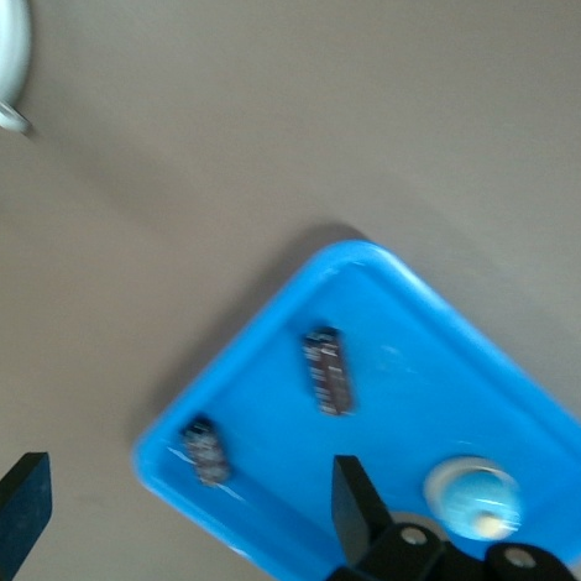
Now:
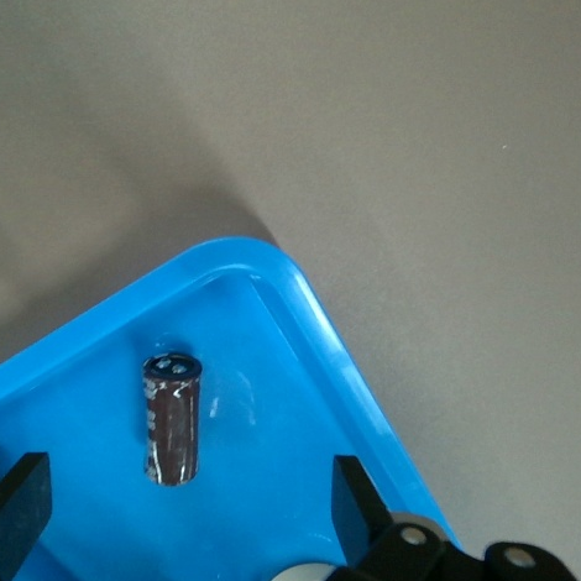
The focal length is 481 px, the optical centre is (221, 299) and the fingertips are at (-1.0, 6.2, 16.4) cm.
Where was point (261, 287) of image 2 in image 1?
[367, 271]
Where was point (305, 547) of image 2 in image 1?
[452, 447]
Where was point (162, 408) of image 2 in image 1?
[324, 365]
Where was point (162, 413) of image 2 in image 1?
[325, 369]
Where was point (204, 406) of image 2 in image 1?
[353, 358]
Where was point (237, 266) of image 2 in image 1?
[345, 261]
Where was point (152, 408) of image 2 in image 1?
[317, 366]
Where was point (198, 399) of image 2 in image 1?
[347, 354]
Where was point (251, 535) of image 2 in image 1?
[410, 445]
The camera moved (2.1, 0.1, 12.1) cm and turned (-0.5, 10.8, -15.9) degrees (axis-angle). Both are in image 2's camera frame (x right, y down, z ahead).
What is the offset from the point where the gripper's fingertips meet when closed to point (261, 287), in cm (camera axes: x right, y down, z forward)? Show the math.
In image 1: (367, 271)
Lens distortion: small
Corrected for the turn = (367, 271) rotated by (0.5, -10.8, 15.9) degrees = (276, 295)
Disparity in x = 276 - 261 = 15 px
Pixels from centre = 276 - 221 = 55 px
Depth = (focal length · move right - pixels from centre · move ahead) / disparity = (481 · 2.1 - 55 · 12.1) / 15 = (1010.1 - 665.5) / 15 = 344.6 / 15 = 23.0 cm
Right of the camera = (x - centre x) · depth / focal length = (261 - 221) · 23.0 / 481 = 1.9 cm
Down from the camera = (y - centre y) · depth / focal length = (287 - 299) · 23.0 / 481 = -0.6 cm
Offset = (right, down, depth) - fingertips = (1.9, -0.6, 23.0) - (-1.0, 6.2, 16.4) = (2.9, -6.8, 6.6) cm
If I closed now, would that point be between the fingertips? no
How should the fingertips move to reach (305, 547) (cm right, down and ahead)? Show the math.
In image 1: (452, 447)
Lens distortion: small
Corrected for the turn = (452, 447) rotated by (0.5, -10.8, 15.9) degrees = (305, 476)
Disparity in y = 476 - 547 = -71 px
Pixels from centre = 476 - 299 = 177 px
Depth = (focal length · move down - pixels from centre · move ahead) / disparity = (481 · 0.1 - 177 · 12.1) / (-71) = (48.1 - 2141.7) / (-71) = -2093.6 / (-71) = 29.5 cm
Right of the camera ≈ 5.2 cm
Down from the camera ≈ 15.4 cm
Offset = (right, down, depth) - fingertips = (5.2, 15.4, 29.5) - (-1.0, 6.2, 16.4) = (6.2, 9.2, 13.1) cm
If I closed now, would that point be between the fingertips? no
